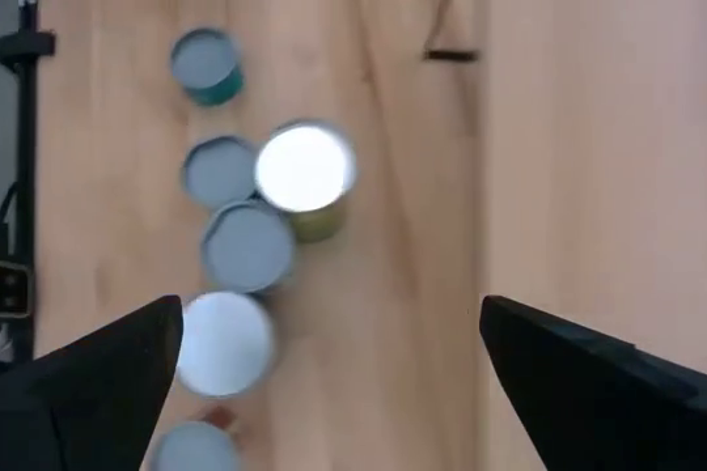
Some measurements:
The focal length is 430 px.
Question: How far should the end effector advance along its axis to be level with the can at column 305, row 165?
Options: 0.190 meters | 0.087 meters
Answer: 0.190 meters

